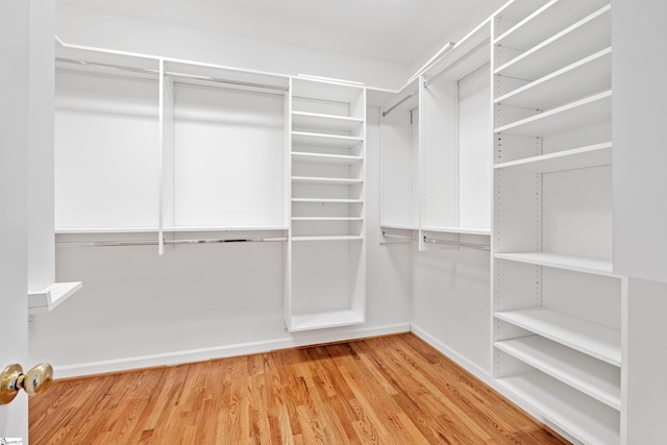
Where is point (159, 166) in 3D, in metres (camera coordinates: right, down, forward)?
(-1.18, -0.38, 2.03)

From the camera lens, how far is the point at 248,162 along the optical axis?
258 cm

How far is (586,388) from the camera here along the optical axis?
126 cm

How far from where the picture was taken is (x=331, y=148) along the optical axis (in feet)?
9.18

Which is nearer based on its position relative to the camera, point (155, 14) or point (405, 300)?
point (155, 14)

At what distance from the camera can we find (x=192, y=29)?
2408 millimetres

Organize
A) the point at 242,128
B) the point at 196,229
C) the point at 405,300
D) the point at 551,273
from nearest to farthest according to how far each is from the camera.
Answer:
1. the point at 551,273
2. the point at 196,229
3. the point at 242,128
4. the point at 405,300

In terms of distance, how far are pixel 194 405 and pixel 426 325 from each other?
200 centimetres

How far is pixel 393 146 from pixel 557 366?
7.16ft

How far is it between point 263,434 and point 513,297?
1.59 meters

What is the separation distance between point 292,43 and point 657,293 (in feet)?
9.30

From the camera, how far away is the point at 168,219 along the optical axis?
7.30 feet

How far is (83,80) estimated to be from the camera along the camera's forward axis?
2.18m

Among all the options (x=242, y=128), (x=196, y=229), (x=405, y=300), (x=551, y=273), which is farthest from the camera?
(x=405, y=300)

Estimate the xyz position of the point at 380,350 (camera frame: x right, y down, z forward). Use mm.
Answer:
(418, 1131, 2643)

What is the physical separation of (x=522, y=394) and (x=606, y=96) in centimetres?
140

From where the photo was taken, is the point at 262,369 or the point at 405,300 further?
the point at 405,300

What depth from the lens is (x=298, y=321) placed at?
255 cm

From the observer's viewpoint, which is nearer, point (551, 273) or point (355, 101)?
point (551, 273)

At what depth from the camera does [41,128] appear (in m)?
0.84

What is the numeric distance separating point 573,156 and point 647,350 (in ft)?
2.55

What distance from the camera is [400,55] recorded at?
2.87 metres

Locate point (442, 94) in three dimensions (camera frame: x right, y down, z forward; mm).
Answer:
(868, -1022, 2389)
